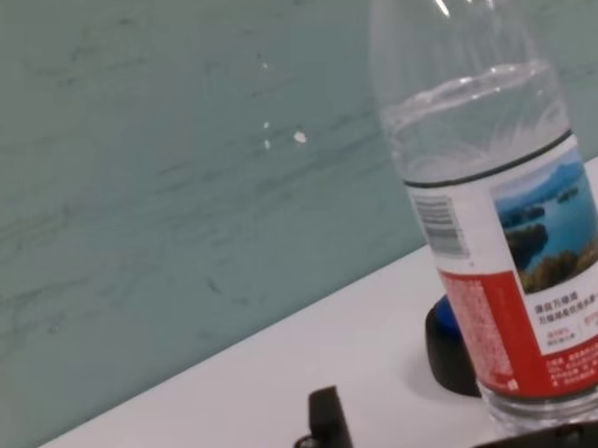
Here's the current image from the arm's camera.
Find the distance between the button at (448, 347) and the spot at (224, 26).
0.284 m
So how far away from us is the button at (448, 347) in this picture?
0.345 m
Distance of the bottle at (505, 218) from the lens?
0.239 m
